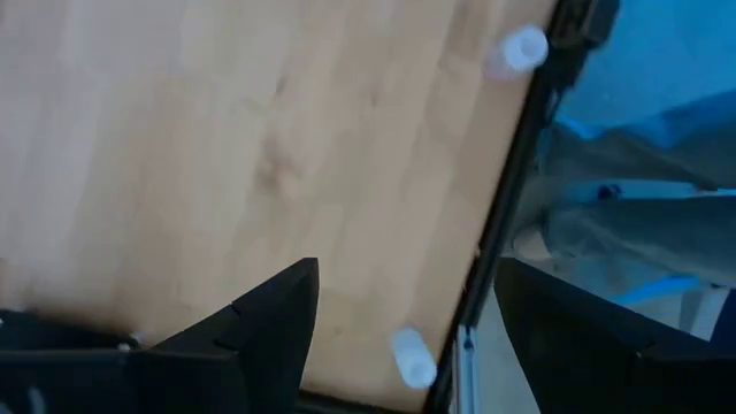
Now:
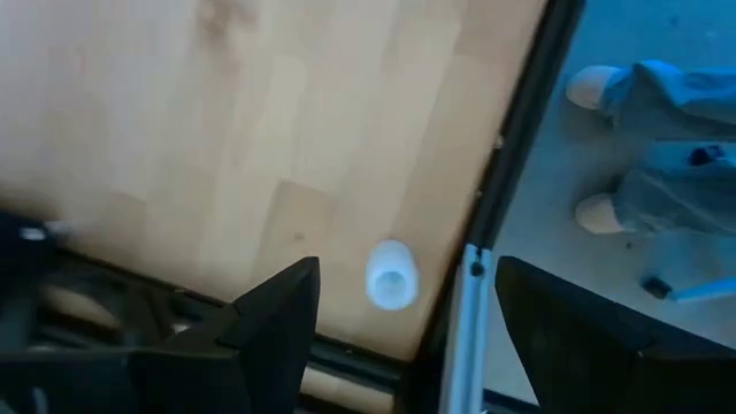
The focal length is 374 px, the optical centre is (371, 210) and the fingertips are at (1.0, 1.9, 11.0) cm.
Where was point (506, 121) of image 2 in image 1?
[483, 237]
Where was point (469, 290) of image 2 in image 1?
[464, 362]
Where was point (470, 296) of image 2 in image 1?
[466, 367]
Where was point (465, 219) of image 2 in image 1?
[456, 309]
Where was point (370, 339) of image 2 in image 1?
[392, 400]
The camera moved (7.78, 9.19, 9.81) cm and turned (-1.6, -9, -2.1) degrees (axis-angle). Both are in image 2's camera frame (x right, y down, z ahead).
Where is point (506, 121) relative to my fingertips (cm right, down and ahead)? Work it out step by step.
In image 1: (483, 237)
Lens distortion: small
With the camera's turn undone = (483, 237) rotated by (1.6, 9, 2.1) degrees = (550, 233)
Shift in y = 233 - 121 = 112 px
Pixels from centre = 233 - 210 = 23 px
Depth = (focal length · move down - pixels from centre · move ahead) / shift = (374 · 9.19 - 23 · 9.81) / 112 = (3437.06 - 225.63) / 112 = 3211.43 / 112 = 28.7 cm
Right of the camera = (x - centre x) · depth / focal length = (506 - 371) · 28.7 / 374 = 10.4 cm
Down from the camera = (y - centre y) · depth / focal length = (121 - 210) · 28.7 / 374 = -6.8 cm
From the fingertips = (right, down, depth) - fingertips = (10.4, -6.8, 28.7) - (1.0, 1.9, 11.0) = (9.4, -8.7, 17.7) cm
Between the fingers? no
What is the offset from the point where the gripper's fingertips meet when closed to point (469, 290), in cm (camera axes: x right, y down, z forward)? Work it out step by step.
In image 1: (464, 362)
Lens distortion: small
With the camera's turn undone = (464, 362) rotated by (1.6, 9, 2.1) degrees = (522, 362)
Shift in y = 362 - 290 = 72 px
Pixels from centre = 362 - 210 = 152 px
Depth = (focal length · move down - pixels from centre · move ahead) / shift = (374 · 9.19 - 152 · 9.81) / 72 = (3437.06 - 1491.12) / 72 = 1945.94 / 72 = 27.0 cm
Right of the camera = (x - centre x) · depth / focal length = (469 - 371) · 27.0 / 374 = 7.1 cm
Down from the camera = (y - centre y) · depth / focal length = (290 - 210) · 27.0 / 374 = 5.8 cm
From the fingertips = (right, down, depth) - fingertips = (7.1, 5.8, 27.0) - (1.0, 1.9, 11.0) = (6.1, 3.9, 16.0) cm
Between the fingers? no
